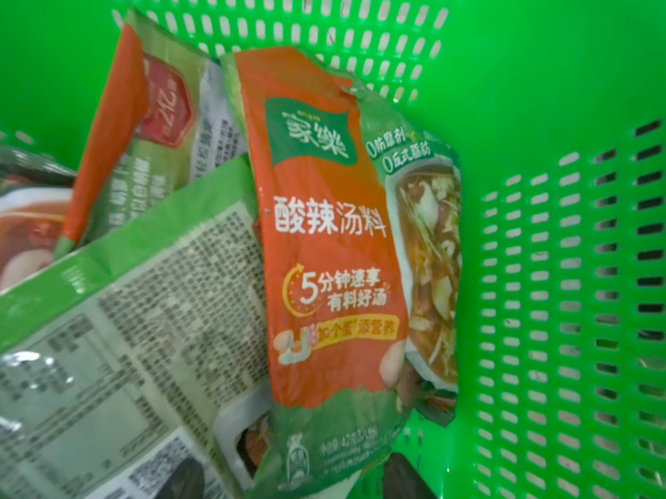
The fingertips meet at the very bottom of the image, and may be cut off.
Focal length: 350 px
Q1. Using the camera on the wrist, should the hand be nudged up or down to point right at the green packet at x=42, y=408?
(1) down
(2) up
A1. (2)

Q2. In this picture, the green packet at x=42, y=408 is left of the gripper or right?
(1) left
(2) right
A2. (1)

